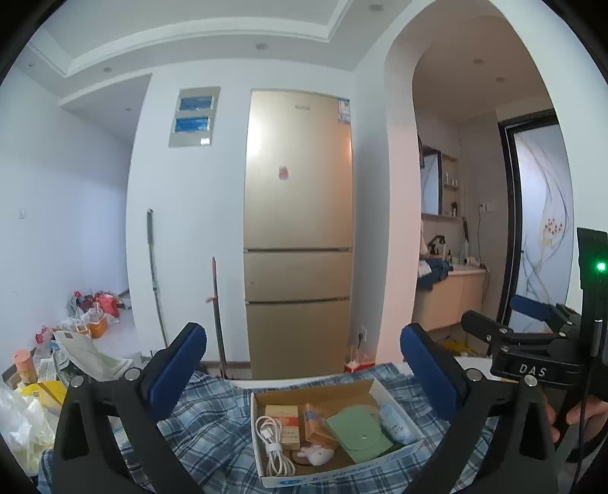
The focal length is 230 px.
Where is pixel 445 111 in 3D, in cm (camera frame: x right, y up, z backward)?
(138.0, 140.9, -163.9)

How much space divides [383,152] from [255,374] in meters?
1.472

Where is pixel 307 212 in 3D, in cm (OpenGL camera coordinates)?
(1.5, 20.5, -107.2)

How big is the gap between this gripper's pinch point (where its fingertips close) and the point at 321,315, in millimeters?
1046

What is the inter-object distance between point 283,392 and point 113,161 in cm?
365.5

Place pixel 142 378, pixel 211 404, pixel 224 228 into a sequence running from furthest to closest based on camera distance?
1. pixel 224 228
2. pixel 211 404
3. pixel 142 378

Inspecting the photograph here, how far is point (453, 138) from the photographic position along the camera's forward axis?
1779 mm

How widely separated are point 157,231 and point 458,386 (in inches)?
67.72

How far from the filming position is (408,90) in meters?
1.168

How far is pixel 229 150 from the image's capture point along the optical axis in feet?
4.680

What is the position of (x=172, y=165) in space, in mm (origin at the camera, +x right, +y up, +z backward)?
(-912, 630, -1352)

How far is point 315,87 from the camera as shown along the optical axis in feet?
4.897

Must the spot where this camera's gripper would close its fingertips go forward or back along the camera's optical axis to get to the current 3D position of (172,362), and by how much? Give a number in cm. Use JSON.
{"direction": "back", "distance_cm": 5.6}

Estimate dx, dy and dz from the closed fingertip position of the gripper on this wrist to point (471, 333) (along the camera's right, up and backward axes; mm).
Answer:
(138, -28, -18)

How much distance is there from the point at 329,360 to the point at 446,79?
2182 millimetres

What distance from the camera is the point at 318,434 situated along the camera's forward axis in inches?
10.09

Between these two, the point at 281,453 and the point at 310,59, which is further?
the point at 310,59

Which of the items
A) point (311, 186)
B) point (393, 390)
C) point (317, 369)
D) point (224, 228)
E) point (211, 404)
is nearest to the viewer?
point (211, 404)

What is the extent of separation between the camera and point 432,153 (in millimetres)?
1744

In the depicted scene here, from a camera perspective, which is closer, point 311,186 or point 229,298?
point 311,186

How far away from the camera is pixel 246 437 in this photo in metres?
0.281

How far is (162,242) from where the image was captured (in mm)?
1404

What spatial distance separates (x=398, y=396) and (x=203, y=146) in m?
1.693

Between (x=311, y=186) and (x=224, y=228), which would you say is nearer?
(x=311, y=186)

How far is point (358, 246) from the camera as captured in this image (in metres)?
1.633

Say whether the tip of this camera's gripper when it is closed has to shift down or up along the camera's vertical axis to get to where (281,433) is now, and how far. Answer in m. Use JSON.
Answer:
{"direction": "down", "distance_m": 0.231}

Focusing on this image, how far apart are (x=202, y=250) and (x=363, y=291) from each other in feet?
3.701
